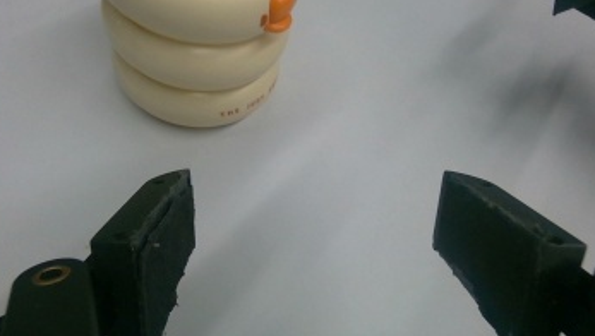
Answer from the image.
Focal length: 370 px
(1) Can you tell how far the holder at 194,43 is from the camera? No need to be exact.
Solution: 17 cm
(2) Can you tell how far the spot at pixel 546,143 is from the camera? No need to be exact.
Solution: 31 cm
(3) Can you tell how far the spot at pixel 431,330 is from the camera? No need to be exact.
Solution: 20 cm
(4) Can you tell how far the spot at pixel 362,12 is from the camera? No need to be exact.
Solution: 34 cm
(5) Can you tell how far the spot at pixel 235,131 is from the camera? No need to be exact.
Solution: 24 cm
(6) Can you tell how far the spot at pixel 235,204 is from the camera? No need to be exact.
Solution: 21 cm
